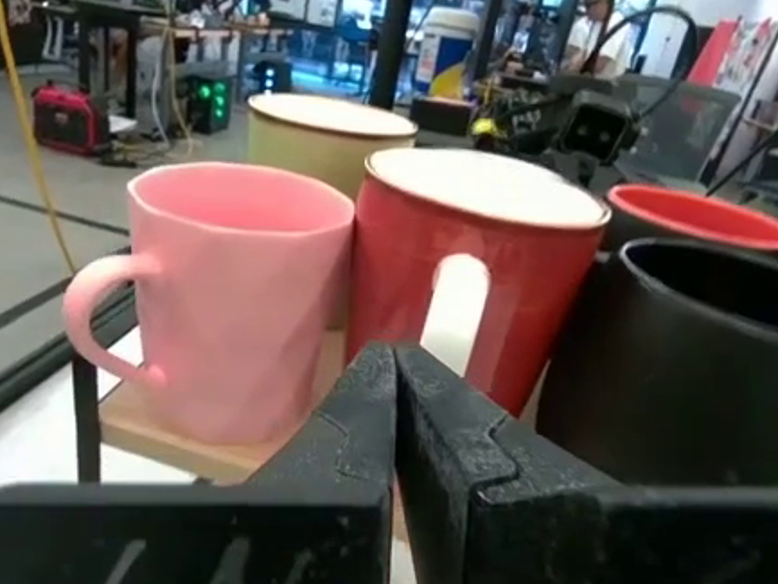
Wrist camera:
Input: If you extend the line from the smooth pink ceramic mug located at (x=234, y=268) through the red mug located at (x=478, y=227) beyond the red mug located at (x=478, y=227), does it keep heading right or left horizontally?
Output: Right
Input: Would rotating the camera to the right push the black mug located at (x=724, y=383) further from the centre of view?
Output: No
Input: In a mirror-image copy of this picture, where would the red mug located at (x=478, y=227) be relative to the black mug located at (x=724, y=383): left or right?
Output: Right
